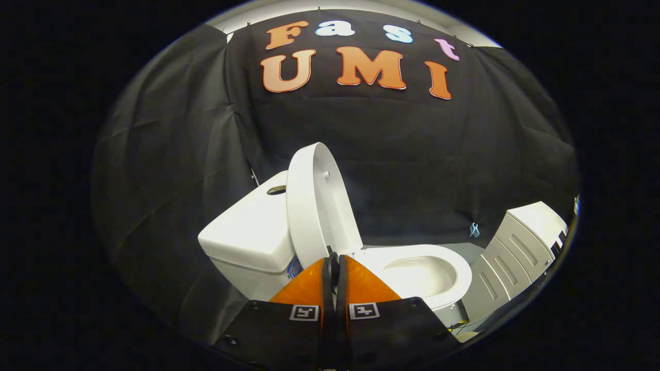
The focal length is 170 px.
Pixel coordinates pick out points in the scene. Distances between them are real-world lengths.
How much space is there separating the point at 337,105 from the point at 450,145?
2.544 feet

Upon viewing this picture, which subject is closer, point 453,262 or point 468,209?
point 453,262

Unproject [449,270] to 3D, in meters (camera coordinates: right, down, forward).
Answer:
(0.438, 0.360, 0.438)

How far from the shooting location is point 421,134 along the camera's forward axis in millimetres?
865

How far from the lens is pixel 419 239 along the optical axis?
122.6cm

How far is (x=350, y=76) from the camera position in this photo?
0.732 metres

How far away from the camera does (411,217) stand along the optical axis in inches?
44.90

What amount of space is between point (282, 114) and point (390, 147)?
0.687 metres

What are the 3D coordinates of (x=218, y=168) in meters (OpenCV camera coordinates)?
(-0.646, -0.132, 0.754)

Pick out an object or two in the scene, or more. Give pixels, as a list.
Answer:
- bowl [423, 275]
- white cabinet [515, 247]
- tank [247, 237]
- raised lid [317, 201]

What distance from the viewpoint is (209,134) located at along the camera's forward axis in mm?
649

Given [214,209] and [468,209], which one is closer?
[214,209]

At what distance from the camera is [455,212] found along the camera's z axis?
1.057m

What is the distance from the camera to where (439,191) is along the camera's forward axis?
1.012 m

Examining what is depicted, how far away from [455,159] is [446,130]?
0.239m

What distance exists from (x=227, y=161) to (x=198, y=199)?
30.8cm

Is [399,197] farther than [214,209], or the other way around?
[399,197]

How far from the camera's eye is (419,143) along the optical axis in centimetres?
89.2
